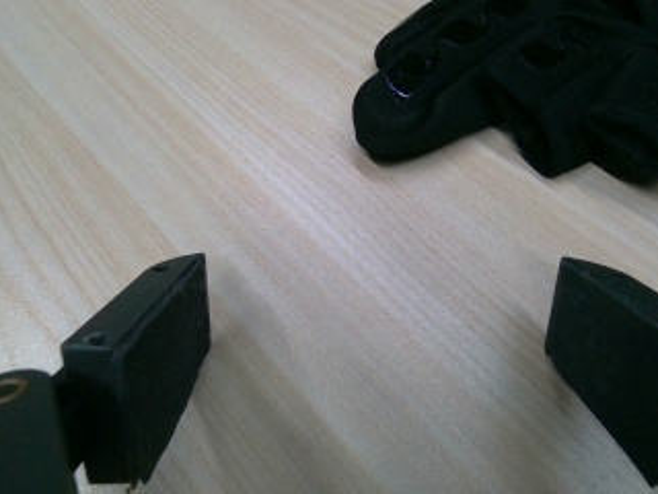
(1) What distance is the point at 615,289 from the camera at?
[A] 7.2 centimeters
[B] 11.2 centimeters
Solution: A
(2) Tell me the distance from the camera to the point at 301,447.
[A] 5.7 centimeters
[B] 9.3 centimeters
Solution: B
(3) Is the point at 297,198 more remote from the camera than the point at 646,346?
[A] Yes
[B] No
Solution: A
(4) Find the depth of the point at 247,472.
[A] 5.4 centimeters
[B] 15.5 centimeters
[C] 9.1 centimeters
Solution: C
